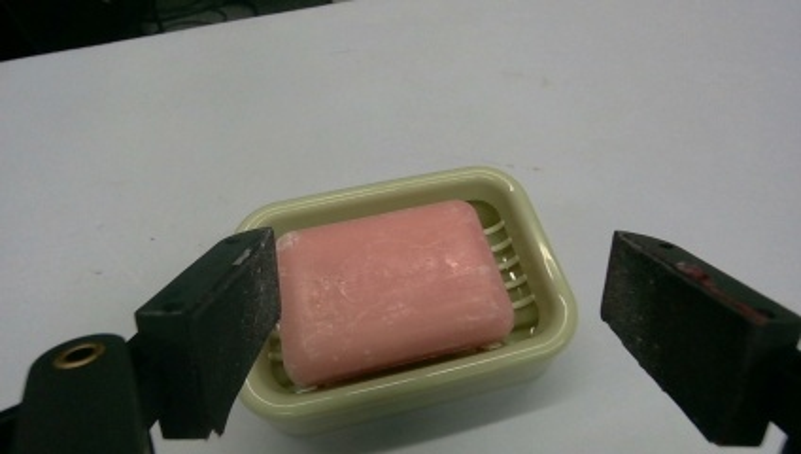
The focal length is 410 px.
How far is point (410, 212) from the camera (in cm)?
15.2
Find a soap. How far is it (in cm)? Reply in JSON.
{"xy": [391, 284], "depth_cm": 13.7}
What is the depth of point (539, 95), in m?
0.247
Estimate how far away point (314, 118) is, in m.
0.238
